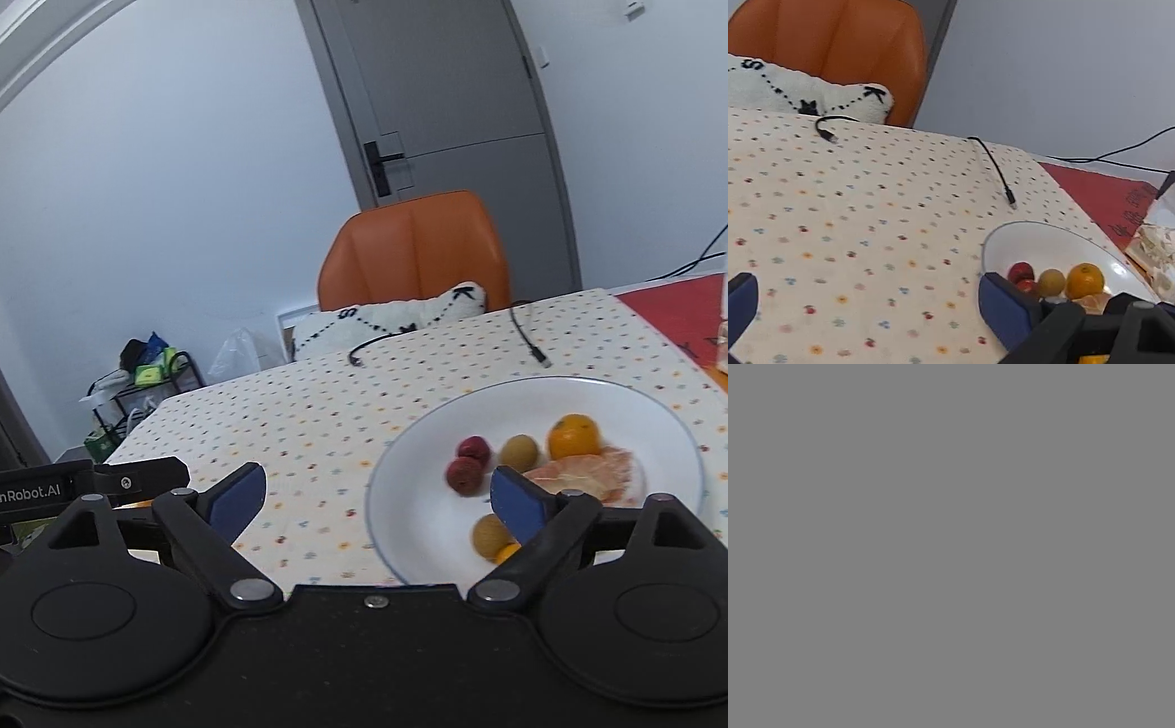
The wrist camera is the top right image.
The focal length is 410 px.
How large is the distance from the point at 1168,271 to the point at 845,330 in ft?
1.307

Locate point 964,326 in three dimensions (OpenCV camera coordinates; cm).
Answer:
(1.3, 11.0, 30.0)

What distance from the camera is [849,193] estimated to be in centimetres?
39.5

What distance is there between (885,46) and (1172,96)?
75.1cm

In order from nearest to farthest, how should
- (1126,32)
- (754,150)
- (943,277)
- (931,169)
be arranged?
(943,277) < (754,150) < (931,169) < (1126,32)

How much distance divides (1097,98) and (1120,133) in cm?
13.9

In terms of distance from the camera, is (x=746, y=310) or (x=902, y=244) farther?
(x=902, y=244)

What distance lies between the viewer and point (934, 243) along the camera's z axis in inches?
14.76

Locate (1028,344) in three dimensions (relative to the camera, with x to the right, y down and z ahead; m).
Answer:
(0.018, 0.034, 0.082)

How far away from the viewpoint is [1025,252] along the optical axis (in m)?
0.385

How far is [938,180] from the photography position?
1.634 ft

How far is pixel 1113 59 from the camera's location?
1.104 m

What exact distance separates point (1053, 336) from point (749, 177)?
0.341 meters

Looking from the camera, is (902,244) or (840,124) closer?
(902,244)

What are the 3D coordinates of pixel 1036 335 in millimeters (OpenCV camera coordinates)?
(20, 34, 86)

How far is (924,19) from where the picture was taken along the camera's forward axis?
1788 millimetres

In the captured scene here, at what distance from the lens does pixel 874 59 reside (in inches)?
35.37

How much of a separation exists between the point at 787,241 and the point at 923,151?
28.2 cm

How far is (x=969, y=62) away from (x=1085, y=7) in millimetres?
636

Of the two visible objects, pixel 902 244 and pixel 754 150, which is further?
pixel 754 150

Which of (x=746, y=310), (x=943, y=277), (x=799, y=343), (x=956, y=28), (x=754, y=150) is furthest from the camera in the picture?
(x=956, y=28)

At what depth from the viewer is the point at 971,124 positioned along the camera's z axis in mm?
1663

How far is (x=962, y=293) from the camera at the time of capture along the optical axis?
0.333 m
